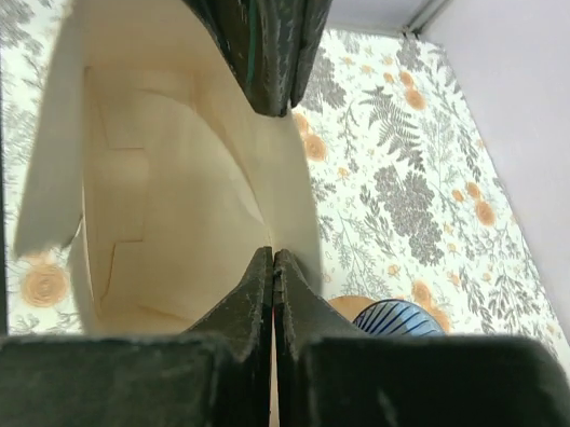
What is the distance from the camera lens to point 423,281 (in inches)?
22.21

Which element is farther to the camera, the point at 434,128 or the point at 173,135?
the point at 434,128

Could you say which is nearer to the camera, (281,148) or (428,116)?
(281,148)

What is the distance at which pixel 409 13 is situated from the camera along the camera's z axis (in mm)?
792

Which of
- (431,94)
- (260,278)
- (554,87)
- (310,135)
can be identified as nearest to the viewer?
(260,278)

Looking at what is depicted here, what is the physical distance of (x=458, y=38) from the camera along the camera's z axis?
0.76 meters

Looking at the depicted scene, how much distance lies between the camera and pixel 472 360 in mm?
33

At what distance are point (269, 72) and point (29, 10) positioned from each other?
511mm

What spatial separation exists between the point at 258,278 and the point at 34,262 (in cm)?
35.3

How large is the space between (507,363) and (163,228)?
0.20 metres

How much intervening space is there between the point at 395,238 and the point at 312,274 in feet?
1.51

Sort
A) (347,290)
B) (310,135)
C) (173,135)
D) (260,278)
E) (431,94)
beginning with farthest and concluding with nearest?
1. (431,94)
2. (310,135)
3. (347,290)
4. (173,135)
5. (260,278)

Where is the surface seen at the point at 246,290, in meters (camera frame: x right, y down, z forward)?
(-0.009, 0.019, 0.105)

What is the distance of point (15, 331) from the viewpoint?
1.181 feet

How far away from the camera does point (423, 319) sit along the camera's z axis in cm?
30.9

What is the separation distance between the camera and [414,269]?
56.6 cm

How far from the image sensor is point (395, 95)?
68.2cm

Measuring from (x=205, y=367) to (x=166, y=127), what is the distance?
17.7 cm

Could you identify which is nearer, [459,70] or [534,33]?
[534,33]

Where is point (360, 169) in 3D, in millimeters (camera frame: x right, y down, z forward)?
(105, -61, 591)

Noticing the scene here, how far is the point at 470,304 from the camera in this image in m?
0.58

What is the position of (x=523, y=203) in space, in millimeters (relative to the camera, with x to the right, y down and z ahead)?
(385, -17, 683)

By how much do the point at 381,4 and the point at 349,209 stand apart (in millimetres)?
427
